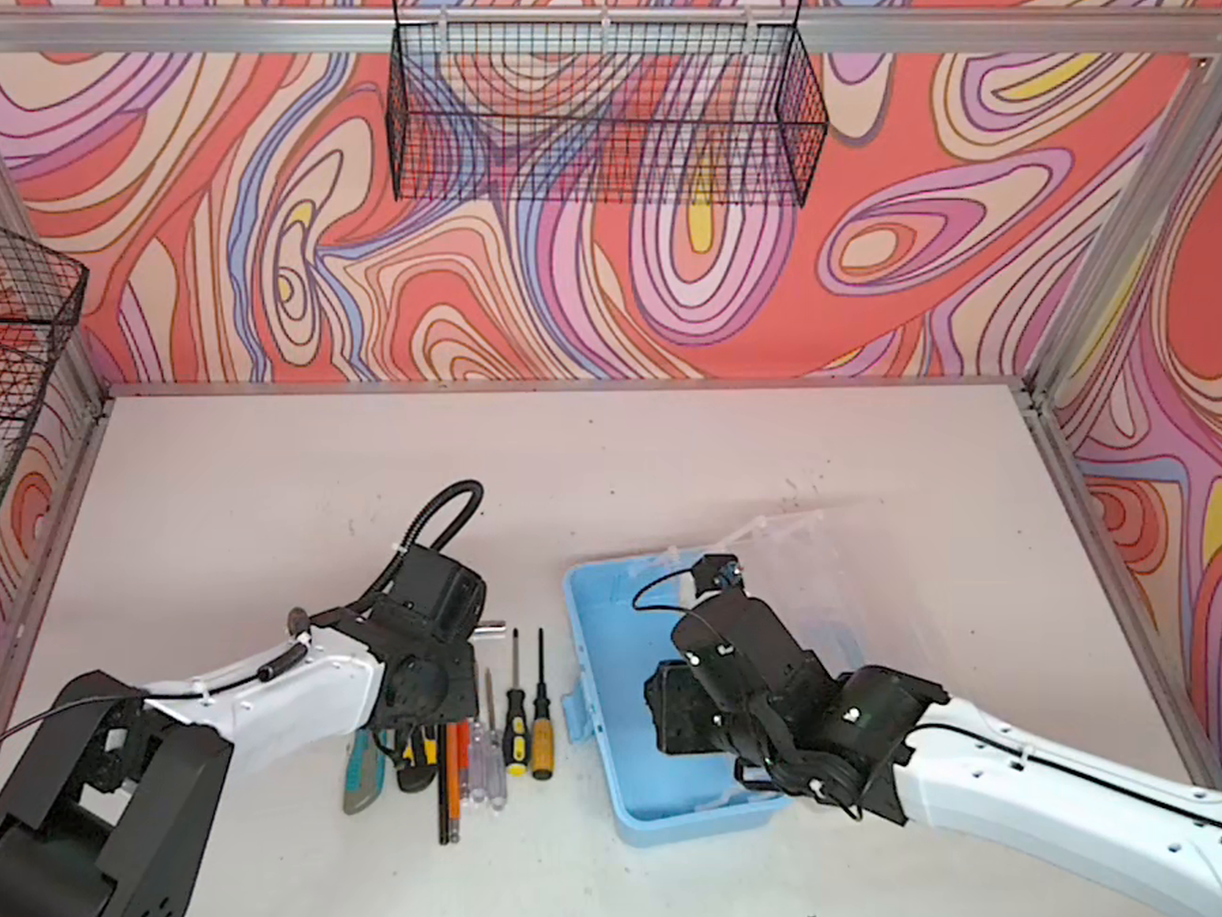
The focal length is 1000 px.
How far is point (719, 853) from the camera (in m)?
0.865
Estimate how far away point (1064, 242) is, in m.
1.136
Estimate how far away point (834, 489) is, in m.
1.149
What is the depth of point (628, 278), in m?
1.175
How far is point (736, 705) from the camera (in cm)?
64.8
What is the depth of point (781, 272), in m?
1.170
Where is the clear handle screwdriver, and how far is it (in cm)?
(489, 748), 92.5 cm
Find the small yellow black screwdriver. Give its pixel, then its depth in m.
(516, 699), 0.957 m
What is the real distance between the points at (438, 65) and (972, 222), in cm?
61.2
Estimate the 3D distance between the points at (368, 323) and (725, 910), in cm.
75.4
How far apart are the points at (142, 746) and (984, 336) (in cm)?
111.3
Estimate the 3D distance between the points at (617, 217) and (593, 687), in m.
0.530
